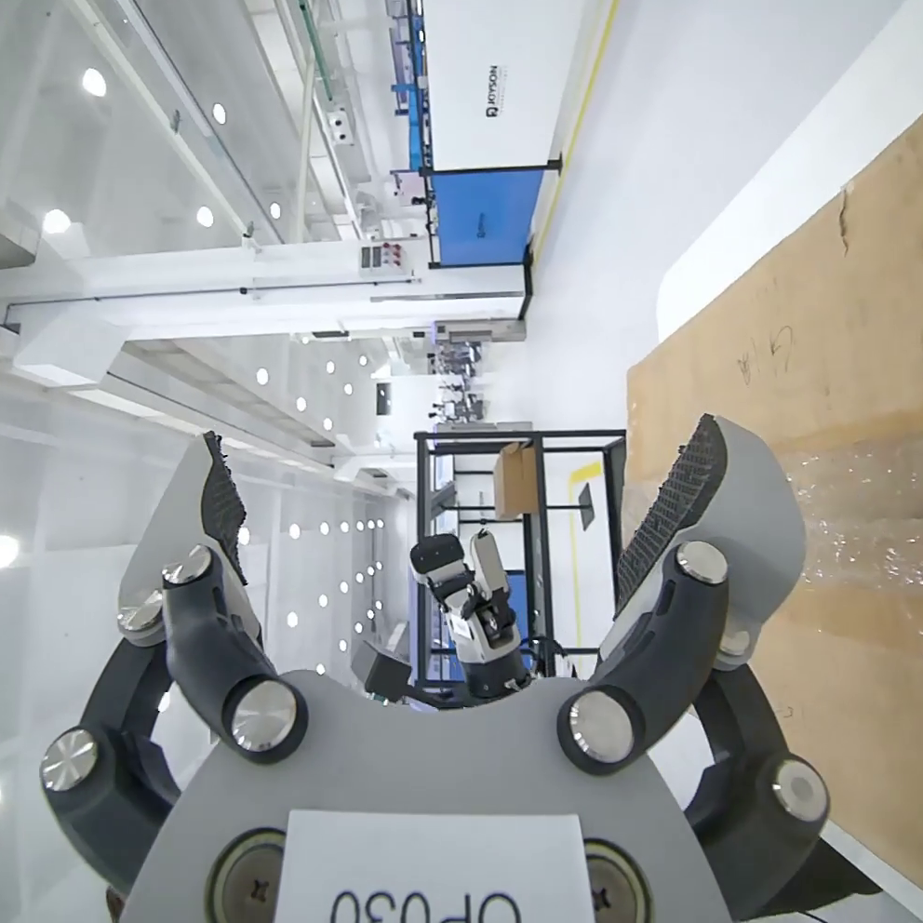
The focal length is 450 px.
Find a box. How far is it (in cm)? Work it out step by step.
Location: (514, 474)
Edge pixels: (513, 443), (517, 516)
Apparent size = √((517 - 513)² + (516 - 443)²) = 73 px
Physical size ≈ 23.3 cm
Distance from the camera = focal length × physical size / apparent size = 450 × 23.3 / 73 = 143.6 cm
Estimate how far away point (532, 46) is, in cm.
269.2
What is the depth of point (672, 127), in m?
1.784
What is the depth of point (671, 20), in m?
1.680
